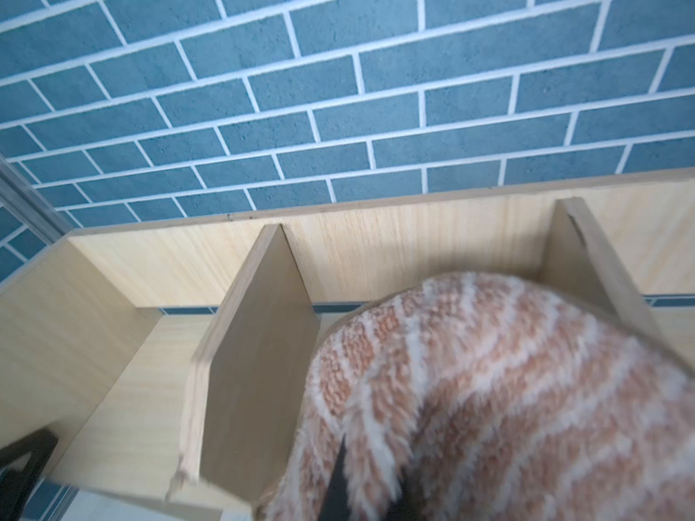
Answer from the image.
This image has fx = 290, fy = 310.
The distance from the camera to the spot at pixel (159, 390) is two hundred fifty-five millimetres.
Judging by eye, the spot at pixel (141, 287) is two hundred sixty-two millimetres from the camera.
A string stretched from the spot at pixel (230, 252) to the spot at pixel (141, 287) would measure one hundred nine millimetres.
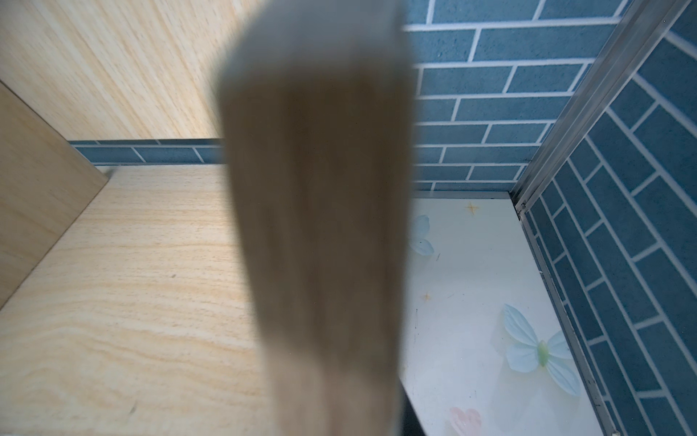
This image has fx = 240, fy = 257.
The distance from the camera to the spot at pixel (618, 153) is three hundred twenty-seven millimetres.
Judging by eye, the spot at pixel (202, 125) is one hundred forty-three millimetres from the camera.
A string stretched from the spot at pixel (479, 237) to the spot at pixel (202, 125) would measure four hundred forty-nine millimetres.
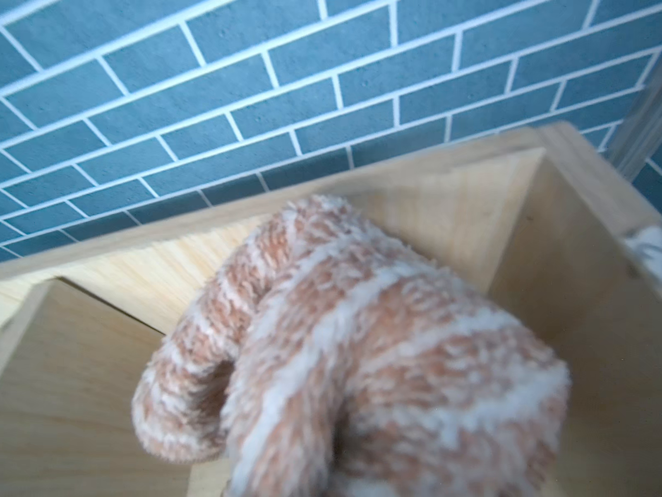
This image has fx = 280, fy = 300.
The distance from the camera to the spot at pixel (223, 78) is two hundred eighty-seven millimetres.
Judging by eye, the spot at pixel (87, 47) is two hundred forty-nine millimetres from the camera.
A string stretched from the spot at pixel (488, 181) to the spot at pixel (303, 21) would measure two hundred fifty-six millimetres.
